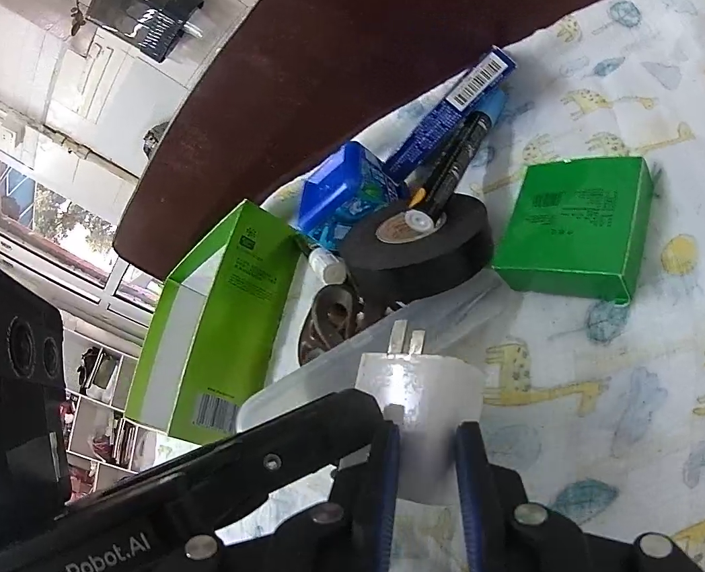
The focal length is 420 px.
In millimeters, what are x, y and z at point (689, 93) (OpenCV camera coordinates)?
(160, -105, 139)

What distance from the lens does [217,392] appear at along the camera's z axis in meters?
0.296

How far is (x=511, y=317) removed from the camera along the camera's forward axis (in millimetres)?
172

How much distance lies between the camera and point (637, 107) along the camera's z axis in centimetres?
16.2

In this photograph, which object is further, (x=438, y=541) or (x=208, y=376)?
(x=208, y=376)

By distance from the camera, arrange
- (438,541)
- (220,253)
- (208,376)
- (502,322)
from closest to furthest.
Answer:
1. (438,541)
2. (502,322)
3. (208,376)
4. (220,253)

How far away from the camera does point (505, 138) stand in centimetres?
23.2

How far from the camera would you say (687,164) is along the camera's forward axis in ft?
0.425

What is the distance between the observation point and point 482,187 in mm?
224

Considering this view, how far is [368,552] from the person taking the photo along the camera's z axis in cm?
6.7

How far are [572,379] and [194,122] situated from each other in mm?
368

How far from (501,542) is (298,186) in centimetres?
35.6

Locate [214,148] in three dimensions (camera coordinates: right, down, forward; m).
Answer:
(-0.138, -0.135, 0.374)

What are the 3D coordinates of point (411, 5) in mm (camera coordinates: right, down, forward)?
(29, -189, 228)

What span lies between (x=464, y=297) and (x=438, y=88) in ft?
0.591

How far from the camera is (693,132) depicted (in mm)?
132

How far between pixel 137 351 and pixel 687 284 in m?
2.638

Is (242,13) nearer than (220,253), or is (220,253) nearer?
(220,253)

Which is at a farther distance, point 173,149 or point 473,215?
point 173,149

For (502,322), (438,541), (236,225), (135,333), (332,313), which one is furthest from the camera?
(135,333)

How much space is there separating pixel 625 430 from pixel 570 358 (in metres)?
0.037

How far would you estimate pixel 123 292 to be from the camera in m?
2.063

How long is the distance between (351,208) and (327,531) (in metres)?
0.194
